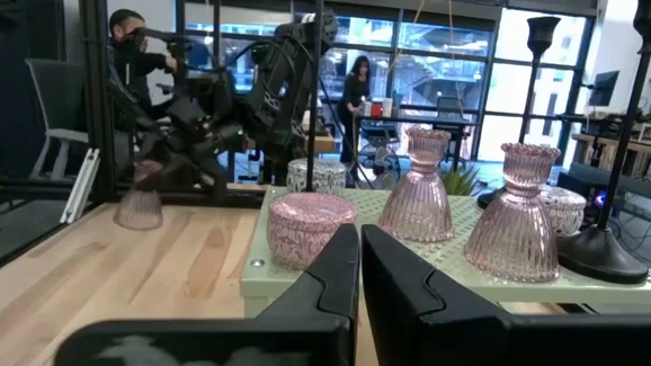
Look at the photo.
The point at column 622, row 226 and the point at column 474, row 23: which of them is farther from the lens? The point at column 474, row 23.
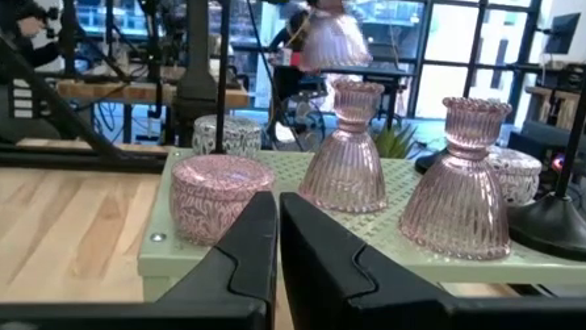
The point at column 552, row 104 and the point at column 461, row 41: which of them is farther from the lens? The point at column 461, row 41.
